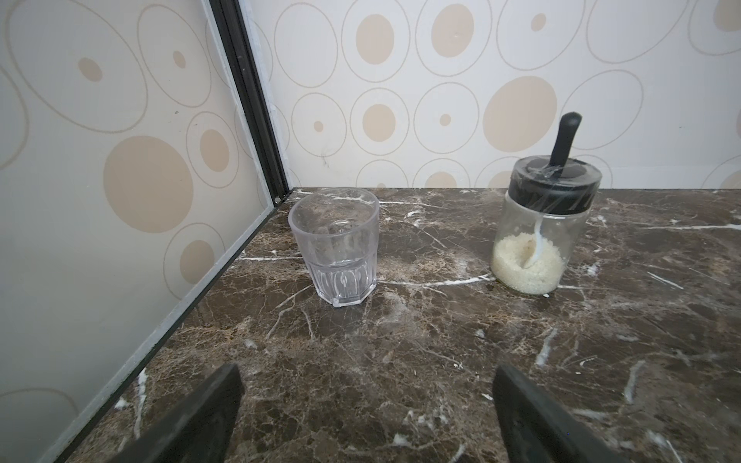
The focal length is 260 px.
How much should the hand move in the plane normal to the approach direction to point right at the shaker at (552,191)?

right by 143 mm; up by 23 mm

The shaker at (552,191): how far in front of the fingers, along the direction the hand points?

129 mm

